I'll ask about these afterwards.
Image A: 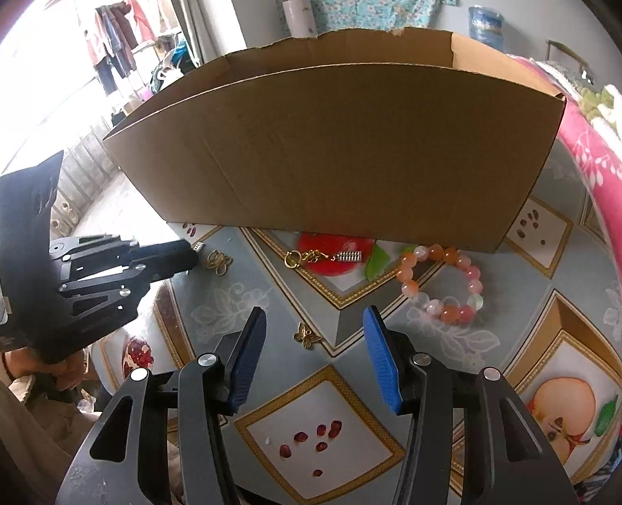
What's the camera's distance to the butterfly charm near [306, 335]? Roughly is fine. 13 centimeters
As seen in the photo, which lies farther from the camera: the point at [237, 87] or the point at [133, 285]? the point at [133, 285]
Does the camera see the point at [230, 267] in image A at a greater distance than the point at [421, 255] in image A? yes
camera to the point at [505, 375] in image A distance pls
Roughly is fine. 9 centimeters
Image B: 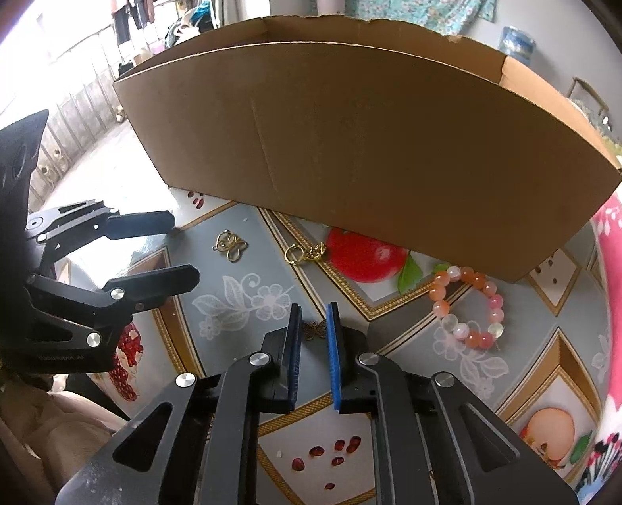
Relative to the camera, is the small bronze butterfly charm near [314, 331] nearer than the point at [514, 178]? no
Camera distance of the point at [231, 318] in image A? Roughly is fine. 15 centimeters
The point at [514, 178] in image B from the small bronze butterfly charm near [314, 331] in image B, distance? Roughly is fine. 12 centimeters
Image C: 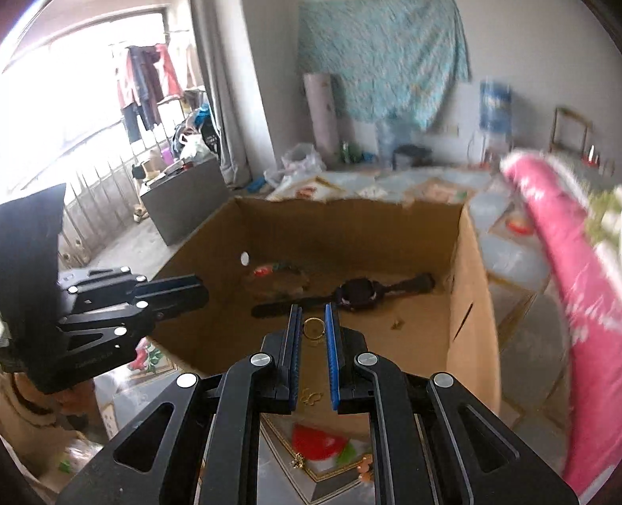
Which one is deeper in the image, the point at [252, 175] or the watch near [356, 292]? the point at [252, 175]
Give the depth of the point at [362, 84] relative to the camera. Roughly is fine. 153 centimeters
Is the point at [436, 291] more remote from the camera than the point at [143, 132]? no
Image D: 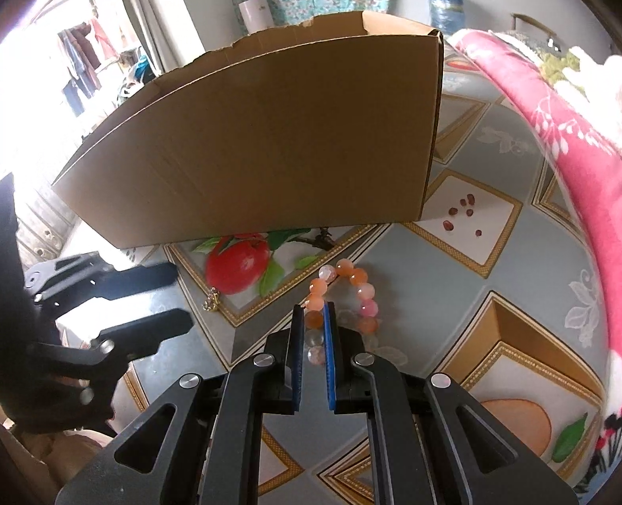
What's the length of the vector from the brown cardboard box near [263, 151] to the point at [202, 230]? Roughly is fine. 11 centimeters
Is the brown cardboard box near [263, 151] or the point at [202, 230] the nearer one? the brown cardboard box near [263, 151]
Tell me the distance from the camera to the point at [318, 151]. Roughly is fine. 12 centimeters
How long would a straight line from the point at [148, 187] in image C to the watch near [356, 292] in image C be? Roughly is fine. 148 centimeters
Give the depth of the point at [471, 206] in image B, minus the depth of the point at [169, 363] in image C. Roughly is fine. -19 centimeters
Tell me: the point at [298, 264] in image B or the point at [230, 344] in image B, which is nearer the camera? the point at [230, 344] in image B
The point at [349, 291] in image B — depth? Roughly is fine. 13 centimeters
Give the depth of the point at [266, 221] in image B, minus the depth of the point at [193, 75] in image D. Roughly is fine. -8 centimeters
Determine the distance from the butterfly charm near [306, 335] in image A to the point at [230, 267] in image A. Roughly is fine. 8 centimeters
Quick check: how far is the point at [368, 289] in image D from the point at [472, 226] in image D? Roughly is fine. 9 centimeters
